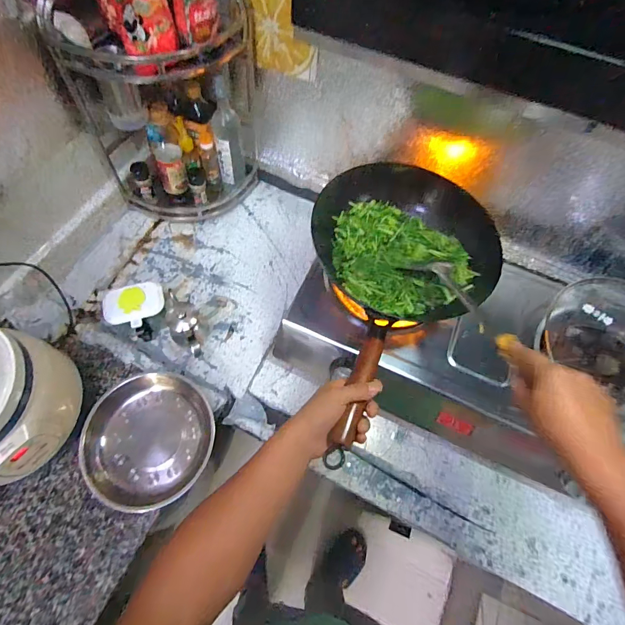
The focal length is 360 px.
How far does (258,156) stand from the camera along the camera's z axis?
86.9 centimetres

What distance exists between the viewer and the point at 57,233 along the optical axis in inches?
28.46

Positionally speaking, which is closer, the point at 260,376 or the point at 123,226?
the point at 260,376

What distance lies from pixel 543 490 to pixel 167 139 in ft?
3.353

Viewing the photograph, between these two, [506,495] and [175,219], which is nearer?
[506,495]

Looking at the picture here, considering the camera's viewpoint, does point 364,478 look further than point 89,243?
No

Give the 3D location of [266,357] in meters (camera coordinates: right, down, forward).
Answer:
(-0.098, 0.093, 0.747)

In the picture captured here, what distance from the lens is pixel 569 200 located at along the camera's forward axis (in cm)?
68.5

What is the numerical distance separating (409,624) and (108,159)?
158.9cm

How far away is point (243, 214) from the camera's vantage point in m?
0.904

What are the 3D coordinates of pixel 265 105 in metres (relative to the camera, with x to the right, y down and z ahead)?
(-0.104, -0.453, 0.765)

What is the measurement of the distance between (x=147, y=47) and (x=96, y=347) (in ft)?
1.806

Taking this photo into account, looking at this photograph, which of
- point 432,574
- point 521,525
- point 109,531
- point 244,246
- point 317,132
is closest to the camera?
point 109,531

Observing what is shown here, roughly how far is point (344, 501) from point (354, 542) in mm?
129

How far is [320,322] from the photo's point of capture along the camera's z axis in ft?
2.266

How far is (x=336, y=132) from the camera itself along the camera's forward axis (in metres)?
0.767

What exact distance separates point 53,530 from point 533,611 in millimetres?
1047

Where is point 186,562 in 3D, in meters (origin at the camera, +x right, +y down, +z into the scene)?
(-0.122, 0.239, 0.342)

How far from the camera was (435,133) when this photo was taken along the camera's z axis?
686 millimetres

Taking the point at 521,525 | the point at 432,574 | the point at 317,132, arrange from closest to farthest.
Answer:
the point at 521,525 < the point at 317,132 < the point at 432,574

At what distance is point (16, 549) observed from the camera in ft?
1.825

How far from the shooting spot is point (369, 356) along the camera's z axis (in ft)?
1.605

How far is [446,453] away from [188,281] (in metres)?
0.644
